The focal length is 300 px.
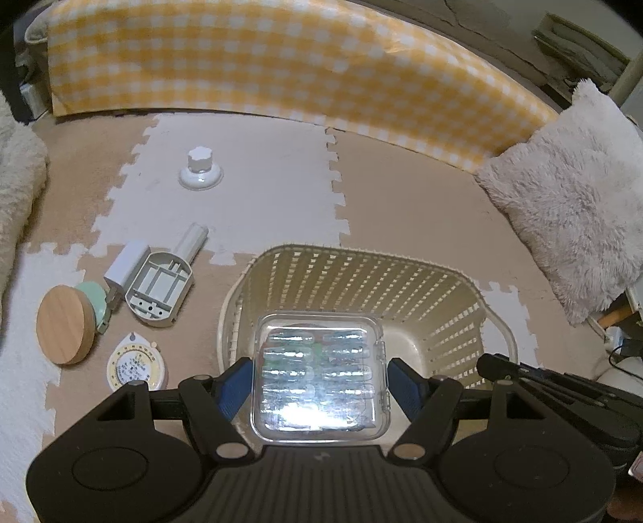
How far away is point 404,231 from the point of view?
38.1 cm

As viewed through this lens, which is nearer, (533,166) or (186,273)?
(186,273)

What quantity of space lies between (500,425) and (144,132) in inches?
20.10

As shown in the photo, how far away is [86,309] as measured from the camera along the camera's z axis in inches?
7.64

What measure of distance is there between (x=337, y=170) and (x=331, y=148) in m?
0.057

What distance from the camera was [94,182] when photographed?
0.944 ft

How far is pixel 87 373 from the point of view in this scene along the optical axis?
197 millimetres

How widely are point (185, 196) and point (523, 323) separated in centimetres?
48.8

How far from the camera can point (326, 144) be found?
43.3 centimetres

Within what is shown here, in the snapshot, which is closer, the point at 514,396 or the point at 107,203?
the point at 514,396

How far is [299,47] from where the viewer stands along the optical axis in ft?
1.022

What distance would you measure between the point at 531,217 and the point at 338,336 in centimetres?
49.5

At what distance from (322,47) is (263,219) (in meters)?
0.268

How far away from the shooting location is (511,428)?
0.060 m

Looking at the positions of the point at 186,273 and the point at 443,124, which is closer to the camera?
the point at 186,273

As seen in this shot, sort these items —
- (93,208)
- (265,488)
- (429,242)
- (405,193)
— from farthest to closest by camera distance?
(405,193), (429,242), (93,208), (265,488)

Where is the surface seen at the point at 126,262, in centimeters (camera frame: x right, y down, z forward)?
(-16.7, -2.7, 22.1)

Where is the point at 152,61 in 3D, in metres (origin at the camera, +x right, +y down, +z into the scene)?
(-0.253, -0.351, 0.296)

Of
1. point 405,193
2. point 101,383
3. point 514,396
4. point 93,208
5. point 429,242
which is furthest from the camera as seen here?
point 405,193

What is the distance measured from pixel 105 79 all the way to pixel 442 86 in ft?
1.777

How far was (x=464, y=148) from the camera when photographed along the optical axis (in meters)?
0.499

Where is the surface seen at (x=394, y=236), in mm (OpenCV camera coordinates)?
(95, -73, 370)

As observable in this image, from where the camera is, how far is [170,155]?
34.1cm
